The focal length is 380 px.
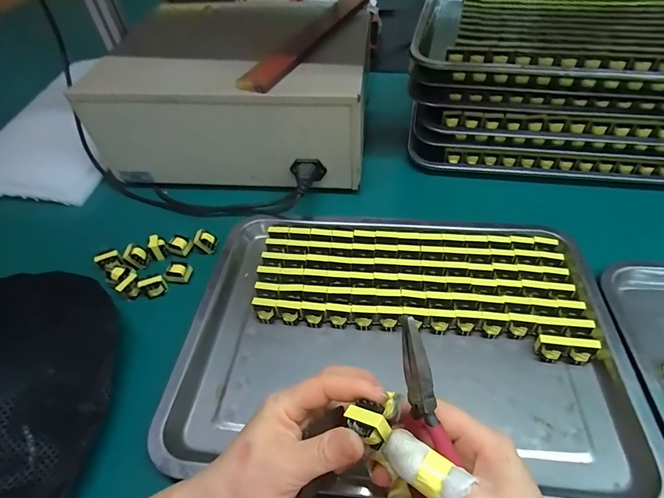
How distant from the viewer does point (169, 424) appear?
0.995ft

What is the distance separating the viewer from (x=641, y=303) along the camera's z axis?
14.69 inches

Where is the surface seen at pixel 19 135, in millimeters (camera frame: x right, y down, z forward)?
(-495, -177, 627)

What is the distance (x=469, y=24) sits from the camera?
0.50 m

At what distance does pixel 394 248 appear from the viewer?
0.42 m

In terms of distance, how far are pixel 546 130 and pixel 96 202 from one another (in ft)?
2.01

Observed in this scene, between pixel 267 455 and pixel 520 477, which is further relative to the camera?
pixel 267 455

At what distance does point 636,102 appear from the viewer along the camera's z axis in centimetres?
45.4

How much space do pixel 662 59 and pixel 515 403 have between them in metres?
0.40

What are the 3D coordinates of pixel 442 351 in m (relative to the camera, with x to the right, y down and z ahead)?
(0.106, 0.098, 0.353)

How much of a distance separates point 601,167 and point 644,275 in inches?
7.54

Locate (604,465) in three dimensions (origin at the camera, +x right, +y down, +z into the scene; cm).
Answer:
(20.9, 16.6, 27.5)

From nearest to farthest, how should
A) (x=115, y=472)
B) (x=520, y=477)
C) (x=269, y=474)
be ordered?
(x=520, y=477), (x=269, y=474), (x=115, y=472)

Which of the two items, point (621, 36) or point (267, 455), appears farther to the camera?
point (621, 36)

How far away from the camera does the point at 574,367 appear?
33.0cm

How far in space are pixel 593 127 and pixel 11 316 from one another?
0.65m

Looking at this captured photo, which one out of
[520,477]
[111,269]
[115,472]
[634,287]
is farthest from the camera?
[111,269]

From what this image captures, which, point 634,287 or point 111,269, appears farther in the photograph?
point 111,269

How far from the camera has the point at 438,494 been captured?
175 mm

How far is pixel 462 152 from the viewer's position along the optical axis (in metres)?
0.53

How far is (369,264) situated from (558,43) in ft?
1.13

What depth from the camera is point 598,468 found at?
0.28 m

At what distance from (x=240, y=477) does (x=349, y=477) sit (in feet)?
0.33
